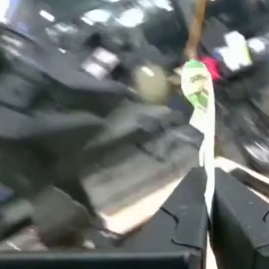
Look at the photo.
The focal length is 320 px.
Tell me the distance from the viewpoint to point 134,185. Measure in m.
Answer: ~3.125 metres.
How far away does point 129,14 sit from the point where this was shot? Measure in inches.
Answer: ~136.3 inches.
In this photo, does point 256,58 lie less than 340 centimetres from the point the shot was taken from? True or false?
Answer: True.
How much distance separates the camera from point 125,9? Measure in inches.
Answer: ~135.7 inches.
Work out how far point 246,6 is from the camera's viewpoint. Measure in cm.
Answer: ~367.3 centimetres.
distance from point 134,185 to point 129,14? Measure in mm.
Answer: ~1813 millimetres.
